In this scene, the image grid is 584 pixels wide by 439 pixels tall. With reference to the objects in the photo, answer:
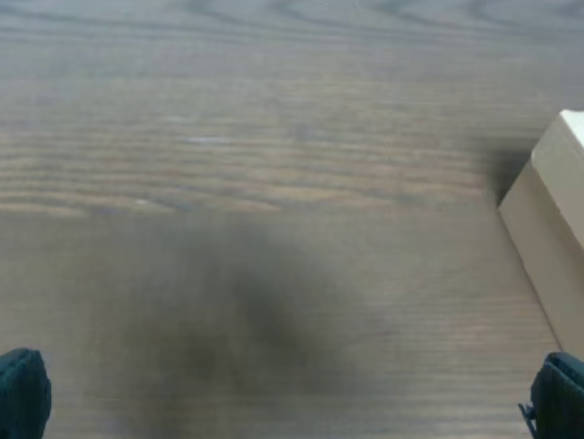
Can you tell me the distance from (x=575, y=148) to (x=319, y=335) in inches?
7.22

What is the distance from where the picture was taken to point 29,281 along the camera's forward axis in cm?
32.9

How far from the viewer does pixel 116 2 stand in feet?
1.654

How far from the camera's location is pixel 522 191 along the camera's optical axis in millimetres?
350

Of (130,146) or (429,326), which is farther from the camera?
(130,146)

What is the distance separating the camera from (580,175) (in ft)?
0.954

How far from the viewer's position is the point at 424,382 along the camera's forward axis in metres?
0.310

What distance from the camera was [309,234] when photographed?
36.4 centimetres

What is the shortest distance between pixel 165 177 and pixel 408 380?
0.218 m

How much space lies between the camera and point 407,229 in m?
0.371

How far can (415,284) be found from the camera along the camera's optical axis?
13.66 inches

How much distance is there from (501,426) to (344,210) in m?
0.167

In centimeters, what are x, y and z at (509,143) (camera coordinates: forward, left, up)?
(42.8, -18.0, 6.3)

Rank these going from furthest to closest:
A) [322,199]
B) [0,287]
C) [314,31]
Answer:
[314,31] → [322,199] → [0,287]

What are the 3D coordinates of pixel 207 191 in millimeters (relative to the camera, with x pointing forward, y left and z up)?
(379, 62, 21)

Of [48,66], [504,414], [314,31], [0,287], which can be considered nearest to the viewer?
[504,414]

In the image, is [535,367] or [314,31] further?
[314,31]

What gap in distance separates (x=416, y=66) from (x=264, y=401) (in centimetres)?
33.1

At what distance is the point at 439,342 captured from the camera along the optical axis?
0.325m

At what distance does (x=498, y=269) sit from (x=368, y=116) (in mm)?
163

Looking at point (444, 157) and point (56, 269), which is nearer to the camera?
point (56, 269)

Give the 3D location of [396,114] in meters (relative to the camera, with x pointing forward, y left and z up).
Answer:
(0.439, -0.088, 0.089)

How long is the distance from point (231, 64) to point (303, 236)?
7.49 inches
